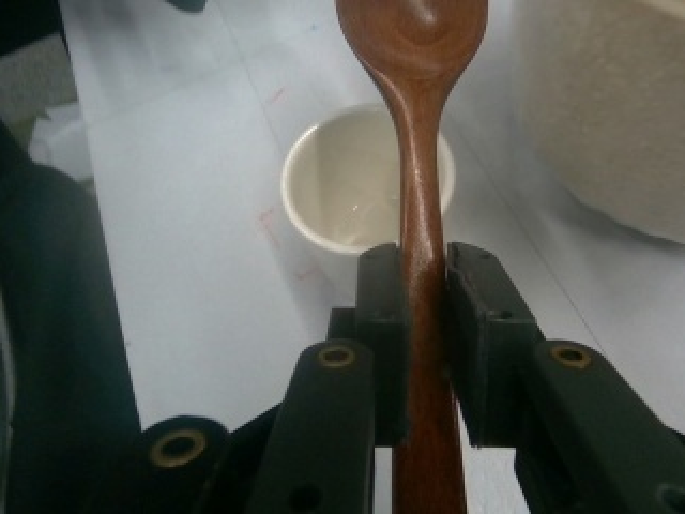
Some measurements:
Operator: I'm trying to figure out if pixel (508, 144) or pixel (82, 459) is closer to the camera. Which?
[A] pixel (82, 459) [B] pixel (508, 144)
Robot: [B] pixel (508, 144)
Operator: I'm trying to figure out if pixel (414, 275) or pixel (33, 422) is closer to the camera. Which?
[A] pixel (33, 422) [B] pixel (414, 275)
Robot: [B] pixel (414, 275)
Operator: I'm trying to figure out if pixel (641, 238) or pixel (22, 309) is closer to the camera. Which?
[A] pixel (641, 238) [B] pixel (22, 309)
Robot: [A] pixel (641, 238)
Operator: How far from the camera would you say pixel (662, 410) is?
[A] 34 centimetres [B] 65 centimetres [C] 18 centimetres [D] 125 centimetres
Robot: [C] 18 centimetres
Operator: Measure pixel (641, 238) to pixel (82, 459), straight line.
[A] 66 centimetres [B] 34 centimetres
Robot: [B] 34 centimetres
